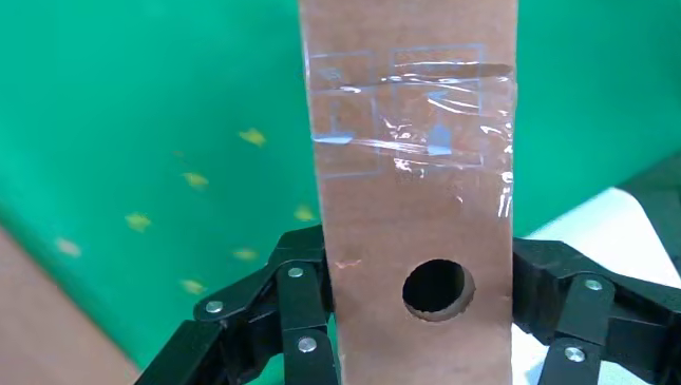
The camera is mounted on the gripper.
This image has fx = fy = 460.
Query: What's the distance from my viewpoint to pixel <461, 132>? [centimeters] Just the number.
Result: 11.9
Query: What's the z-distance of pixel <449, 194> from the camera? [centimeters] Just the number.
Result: 12.3
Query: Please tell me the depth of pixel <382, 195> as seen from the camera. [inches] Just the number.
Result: 4.9
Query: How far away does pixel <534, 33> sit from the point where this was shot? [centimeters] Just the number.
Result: 36.8
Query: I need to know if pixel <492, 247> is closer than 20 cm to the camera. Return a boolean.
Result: True
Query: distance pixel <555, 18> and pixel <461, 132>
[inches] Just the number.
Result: 12.4
